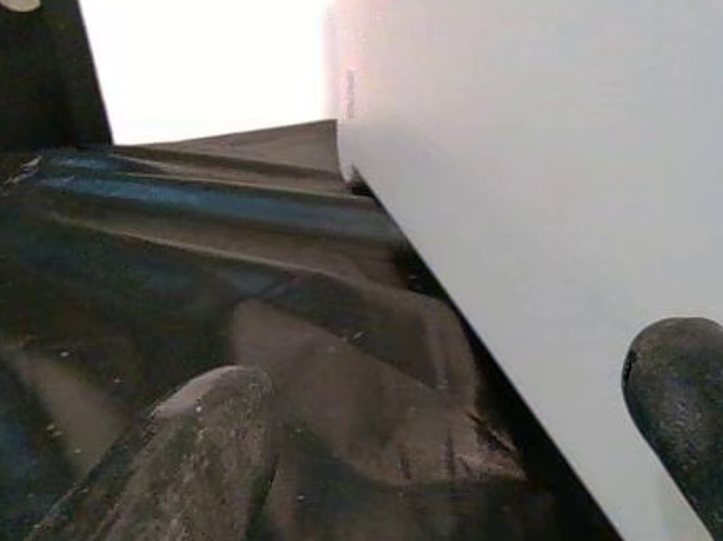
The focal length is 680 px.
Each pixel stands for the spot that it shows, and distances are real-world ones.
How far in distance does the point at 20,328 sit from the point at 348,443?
0.166 m

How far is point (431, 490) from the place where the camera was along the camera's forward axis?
0.222 m

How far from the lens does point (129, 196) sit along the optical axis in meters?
0.469

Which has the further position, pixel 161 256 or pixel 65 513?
pixel 161 256

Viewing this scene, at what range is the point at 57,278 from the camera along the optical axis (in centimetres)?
35.7

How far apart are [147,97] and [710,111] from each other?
1.972 ft

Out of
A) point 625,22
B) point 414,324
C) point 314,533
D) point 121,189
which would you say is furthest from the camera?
point 121,189

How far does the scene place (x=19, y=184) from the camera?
50.6 centimetres

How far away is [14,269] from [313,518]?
0.805 ft

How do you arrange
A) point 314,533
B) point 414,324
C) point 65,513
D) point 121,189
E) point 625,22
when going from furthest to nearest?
point 121,189, point 414,324, point 314,533, point 625,22, point 65,513

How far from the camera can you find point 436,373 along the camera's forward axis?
270 mm

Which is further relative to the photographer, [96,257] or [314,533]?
[96,257]

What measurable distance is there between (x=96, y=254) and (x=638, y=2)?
1.050ft

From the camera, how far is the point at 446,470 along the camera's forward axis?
23.0 cm

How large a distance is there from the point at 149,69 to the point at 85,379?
1.439 ft

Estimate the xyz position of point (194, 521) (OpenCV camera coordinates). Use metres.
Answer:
(-0.017, 0.026, 0.070)

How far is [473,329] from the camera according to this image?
0.290 m

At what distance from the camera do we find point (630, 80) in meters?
0.143

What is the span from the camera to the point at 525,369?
0.227 m

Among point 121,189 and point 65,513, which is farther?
point 121,189

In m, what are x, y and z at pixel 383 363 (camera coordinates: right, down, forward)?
(0.009, 0.038, 0.277)

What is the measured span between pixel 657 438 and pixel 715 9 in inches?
2.97

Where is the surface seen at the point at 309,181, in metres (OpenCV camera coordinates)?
(-0.036, -0.064, 0.500)
